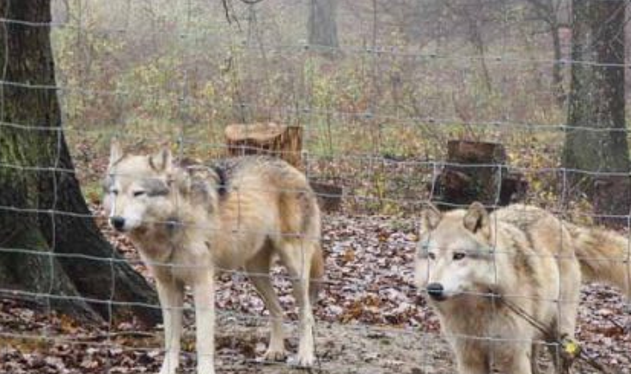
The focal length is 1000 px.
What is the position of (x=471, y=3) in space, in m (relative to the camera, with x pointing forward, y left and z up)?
(20.64, -3.24, 3.82)

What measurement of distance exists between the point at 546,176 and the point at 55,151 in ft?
28.1

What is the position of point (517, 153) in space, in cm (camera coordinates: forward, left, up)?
(1461, -298, 50)

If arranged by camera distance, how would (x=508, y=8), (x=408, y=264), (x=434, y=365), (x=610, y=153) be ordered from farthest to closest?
1. (x=508, y=8)
2. (x=610, y=153)
3. (x=408, y=264)
4. (x=434, y=365)

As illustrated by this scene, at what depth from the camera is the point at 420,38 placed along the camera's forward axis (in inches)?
854

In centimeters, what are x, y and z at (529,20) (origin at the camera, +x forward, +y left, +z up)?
(1869, -405, 315)

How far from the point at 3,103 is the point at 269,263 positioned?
2.05 meters

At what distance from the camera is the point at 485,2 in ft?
67.4

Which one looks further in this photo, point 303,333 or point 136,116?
point 136,116

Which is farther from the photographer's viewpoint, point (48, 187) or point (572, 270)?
point (48, 187)

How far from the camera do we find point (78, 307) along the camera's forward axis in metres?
6.91

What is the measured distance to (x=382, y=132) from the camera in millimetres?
14581

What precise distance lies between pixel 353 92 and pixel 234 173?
9.09 m

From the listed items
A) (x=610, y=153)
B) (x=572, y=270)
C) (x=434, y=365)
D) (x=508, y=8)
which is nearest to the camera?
(x=572, y=270)

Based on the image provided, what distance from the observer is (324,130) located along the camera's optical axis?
43.1 ft

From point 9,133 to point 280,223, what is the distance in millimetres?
1867

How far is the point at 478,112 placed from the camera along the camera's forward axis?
13.7 metres

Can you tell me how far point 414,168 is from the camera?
11149 millimetres

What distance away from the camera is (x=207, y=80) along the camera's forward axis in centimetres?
1694

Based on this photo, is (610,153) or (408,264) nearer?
(408,264)

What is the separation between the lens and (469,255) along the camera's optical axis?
5071mm

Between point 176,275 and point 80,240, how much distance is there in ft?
4.02

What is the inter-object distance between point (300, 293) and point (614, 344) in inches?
93.9
